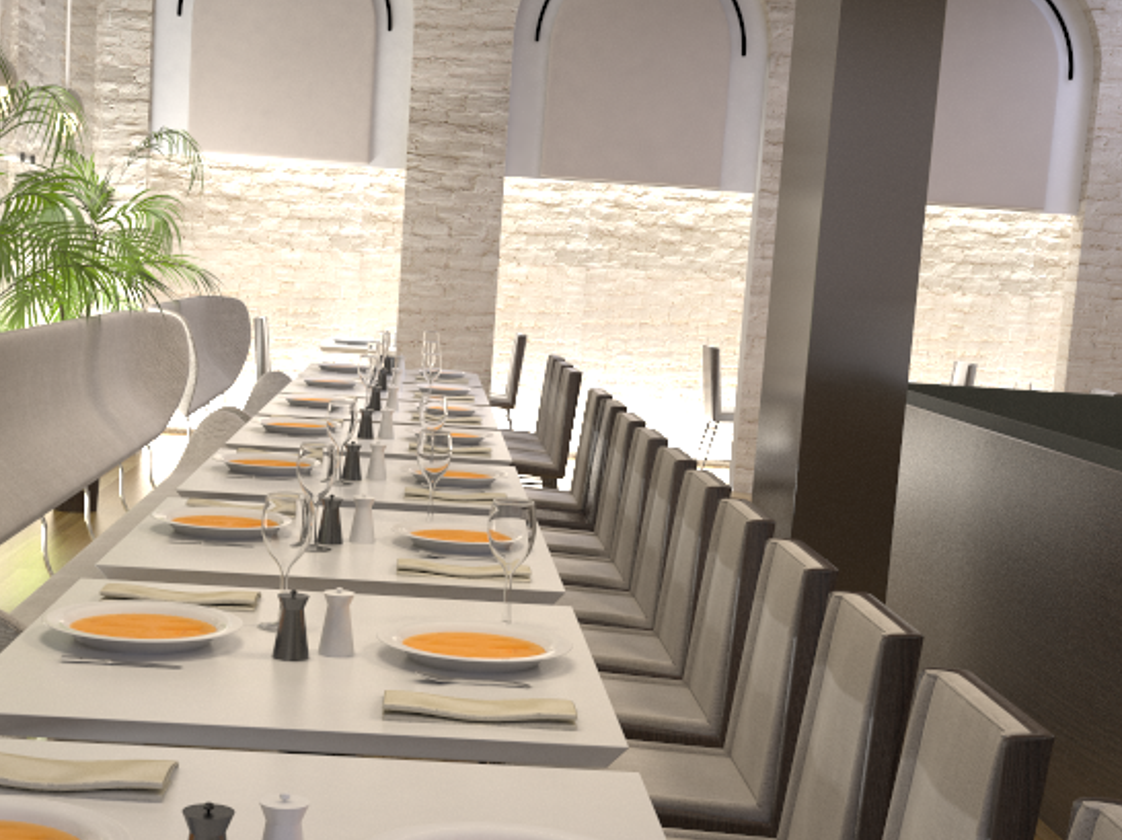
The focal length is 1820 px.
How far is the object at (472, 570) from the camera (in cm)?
377.3
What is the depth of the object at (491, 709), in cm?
262.6
